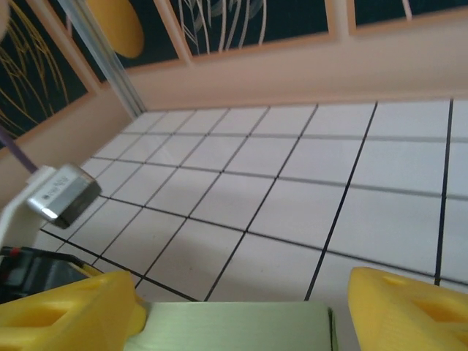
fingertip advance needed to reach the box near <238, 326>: 4.7cm.
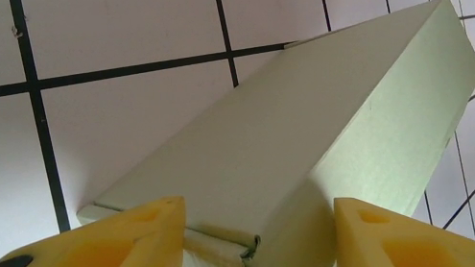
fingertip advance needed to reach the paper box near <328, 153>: 0.8cm.
